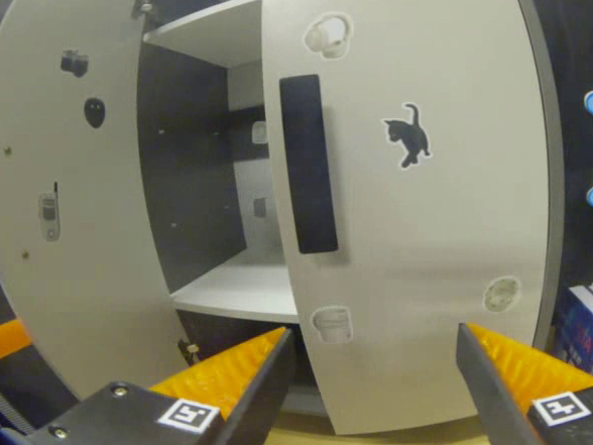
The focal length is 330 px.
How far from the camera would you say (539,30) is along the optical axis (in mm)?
197

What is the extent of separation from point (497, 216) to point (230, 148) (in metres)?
0.514

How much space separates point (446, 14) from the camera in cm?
23.0

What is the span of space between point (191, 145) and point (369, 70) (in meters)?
0.352

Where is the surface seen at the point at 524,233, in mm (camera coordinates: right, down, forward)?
(221, 17, 261)

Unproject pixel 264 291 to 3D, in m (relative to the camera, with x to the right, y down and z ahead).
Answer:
(-0.051, 0.117, 0.482)

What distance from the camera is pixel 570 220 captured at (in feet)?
1.734

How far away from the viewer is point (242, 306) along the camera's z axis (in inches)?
17.26

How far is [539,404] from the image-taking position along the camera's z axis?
0.058m

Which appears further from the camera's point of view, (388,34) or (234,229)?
(234,229)

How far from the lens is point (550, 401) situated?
0.188 feet

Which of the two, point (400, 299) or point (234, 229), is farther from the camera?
point (234, 229)

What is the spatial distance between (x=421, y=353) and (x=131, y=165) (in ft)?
1.500

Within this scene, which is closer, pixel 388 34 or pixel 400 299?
pixel 388 34

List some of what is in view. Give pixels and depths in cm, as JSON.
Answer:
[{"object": "pale grey cabinet", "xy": [419, 159], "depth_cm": 28.1}]

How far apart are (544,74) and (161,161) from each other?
50.9cm

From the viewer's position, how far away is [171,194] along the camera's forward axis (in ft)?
1.586

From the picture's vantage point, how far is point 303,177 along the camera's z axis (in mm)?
289
